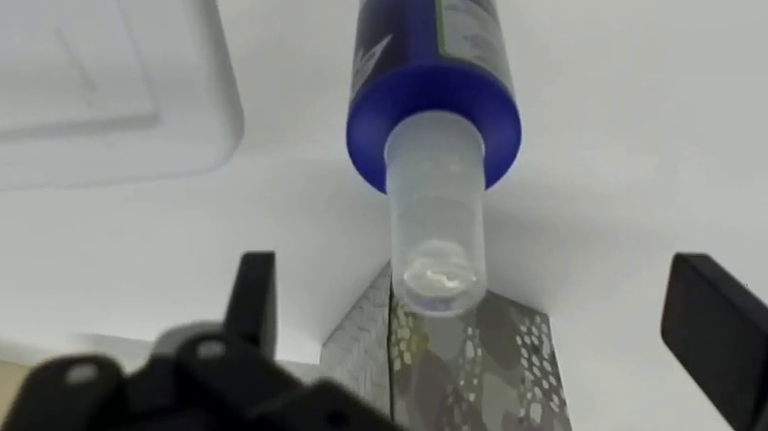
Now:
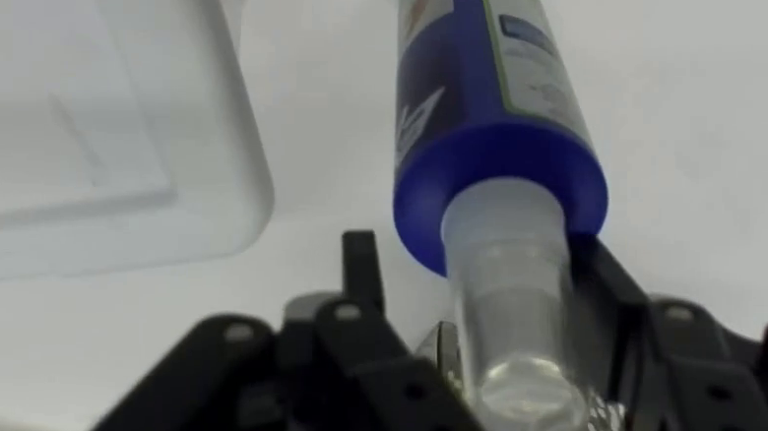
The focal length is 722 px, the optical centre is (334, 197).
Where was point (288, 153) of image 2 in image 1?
[261, 94]
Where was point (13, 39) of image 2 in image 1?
out of view
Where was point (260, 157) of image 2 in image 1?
[234, 89]
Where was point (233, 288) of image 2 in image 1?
[208, 218]
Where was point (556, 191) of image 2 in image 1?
[477, 123]
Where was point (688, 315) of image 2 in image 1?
on the gripper
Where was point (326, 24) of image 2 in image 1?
out of view
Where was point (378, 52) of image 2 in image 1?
[346, 4]
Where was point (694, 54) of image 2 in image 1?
[627, 19]
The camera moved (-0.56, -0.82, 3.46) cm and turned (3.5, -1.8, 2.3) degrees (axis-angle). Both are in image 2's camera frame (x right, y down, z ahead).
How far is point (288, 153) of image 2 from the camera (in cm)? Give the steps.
Same point in image 1: (261, 94)
Lens distortion: small
With the camera's turn undone = (261, 94) rotated by (-3.5, 1.8, -2.3) degrees = (281, 141)
Disparity in y = 141 − 153 = -12 px
Pixels from centre = 141 − 197 = -56 px
Depth = (focal length × move down − pixels from centre × move ahead) / disparity = (722 × (-0.82) − (-56) × 3.46) / (-12) = (-592.04 − (-193.76)) / (-12) = -398.28 / (-12) = 33.2 cm
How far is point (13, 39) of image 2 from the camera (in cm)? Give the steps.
Same point in image 1: out of view, so can't triangulate
Estimated depth ≈ 17.4 cm
